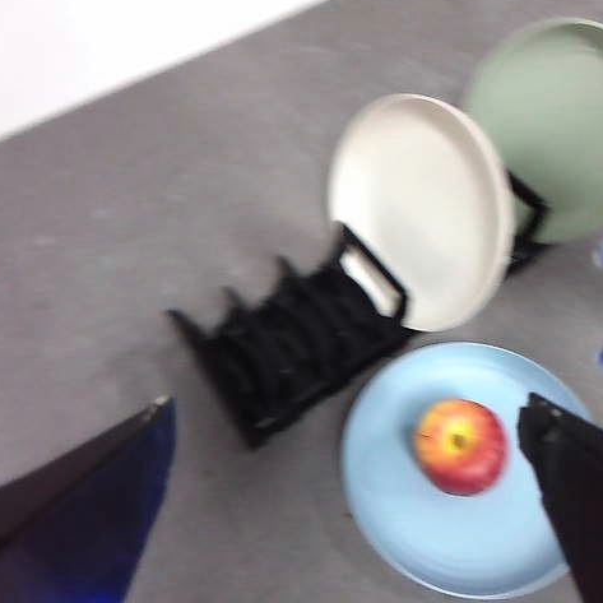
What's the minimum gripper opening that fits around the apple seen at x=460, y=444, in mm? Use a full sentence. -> The apple seen at x=460, y=444 has a width of 68 mm.
